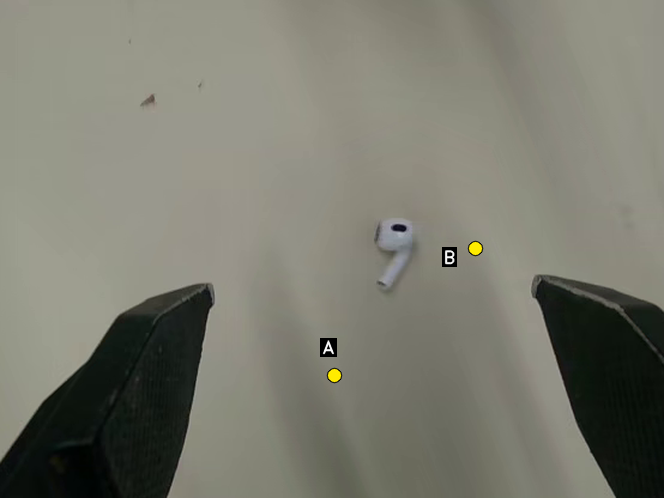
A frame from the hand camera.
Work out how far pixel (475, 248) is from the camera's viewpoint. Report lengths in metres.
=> 0.184 m
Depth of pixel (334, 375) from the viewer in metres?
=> 0.176 m
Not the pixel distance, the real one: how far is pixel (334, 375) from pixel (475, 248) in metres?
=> 0.074 m
